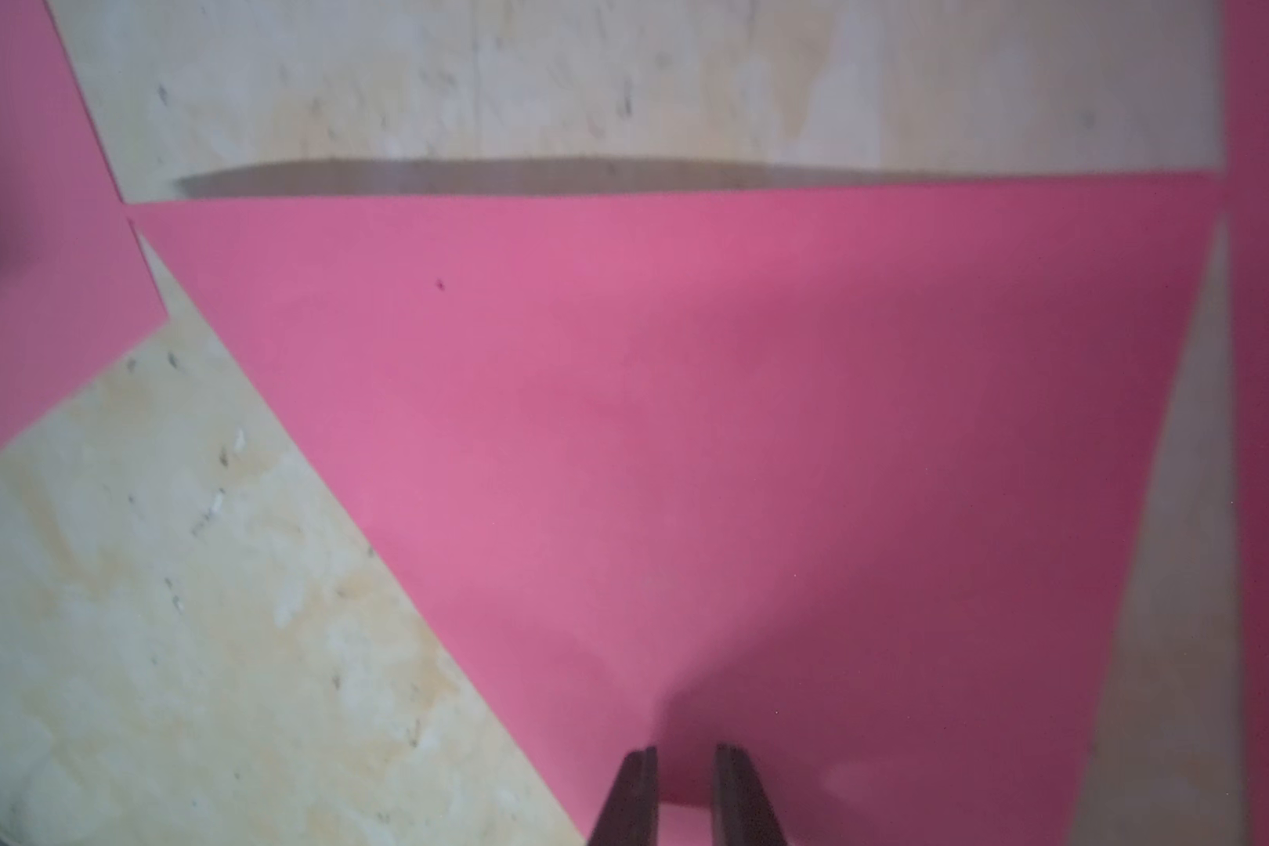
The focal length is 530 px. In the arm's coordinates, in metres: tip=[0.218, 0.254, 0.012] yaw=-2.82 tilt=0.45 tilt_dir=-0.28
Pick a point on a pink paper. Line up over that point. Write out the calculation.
Pink paper: at (64, 273)
Spot straight below the gripper: (691, 758)
Offset right in the picture ~ -0.166 m
Offset up in the picture ~ 0.084 m
Picture right, in the arm's axes = (cos(yaw), sin(yaw)) = (cos(-2.82), sin(-2.82)) = (-0.949, -0.316)
Picture up, in the arm's axes = (-sin(yaw), cos(yaw)) = (0.316, -0.949)
Move = offset right * picture right + offset up * picture up = -0.166 * (-0.949, -0.316) + 0.084 * (0.316, -0.949) = (0.184, -0.027) m
Goal = tip + move = (0.218, 0.254) + (0.184, -0.027) = (0.402, 0.227) m
Length of the move = sqrt(0.184**2 + (-0.027)**2) = 0.186 m
Lined up to begin with (within 0.02 m)? 0.186 >= 0.02, so no
